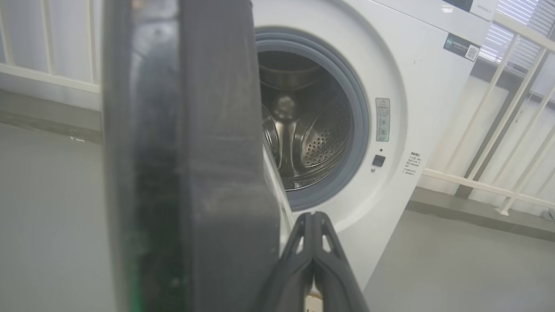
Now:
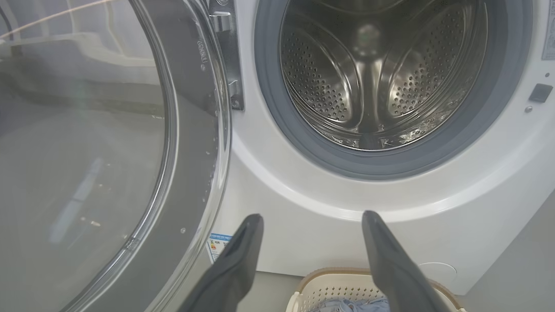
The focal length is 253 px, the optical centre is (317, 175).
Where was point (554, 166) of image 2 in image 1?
[394, 209]
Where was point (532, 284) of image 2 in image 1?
[405, 307]
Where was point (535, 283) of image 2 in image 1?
[408, 307]
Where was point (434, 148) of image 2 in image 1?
[316, 191]
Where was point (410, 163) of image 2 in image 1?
[299, 201]
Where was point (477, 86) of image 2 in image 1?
[342, 152]
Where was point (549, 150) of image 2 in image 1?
[388, 197]
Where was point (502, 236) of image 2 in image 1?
[369, 261]
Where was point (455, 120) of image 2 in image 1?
[330, 173]
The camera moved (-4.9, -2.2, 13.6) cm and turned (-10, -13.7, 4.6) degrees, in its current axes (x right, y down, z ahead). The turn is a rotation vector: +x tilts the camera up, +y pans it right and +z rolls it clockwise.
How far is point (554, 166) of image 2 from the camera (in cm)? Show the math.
Same point in image 1: (394, 209)
Lens distortion: too large to triangulate
Depth by eye ≈ 33.7 cm
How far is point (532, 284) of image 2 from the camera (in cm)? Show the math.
Same point in image 1: (405, 307)
Lens distortion: too large to triangulate
Depth by eye ≈ 59.1 cm
